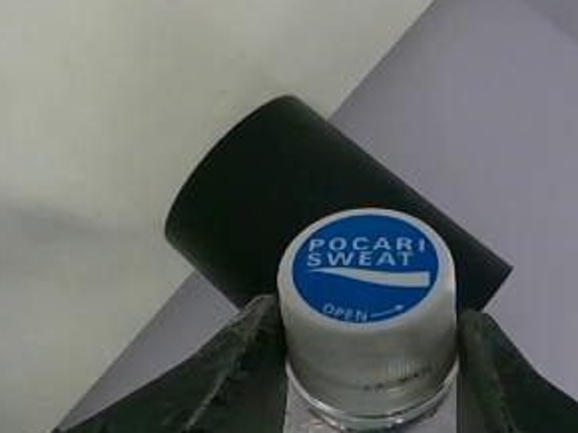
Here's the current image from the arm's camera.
The surface at x=138, y=86 appears at a camera distance of 48cm.
Of the surface at x=315, y=336 and the surface at x=557, y=66, the one farther from the camera is the surface at x=557, y=66.
In the real scene, the surface at x=457, y=186 and the surface at x=138, y=86 are separated by 46cm, point to point.
From where the picture was taken, the surface at x=457, y=186 is about 85cm away.
Between the surface at x=194, y=250 and the surface at x=206, y=332, the more distant from the lens is the surface at x=206, y=332.
The surface at x=234, y=268 has a depth from the camera of 65cm.
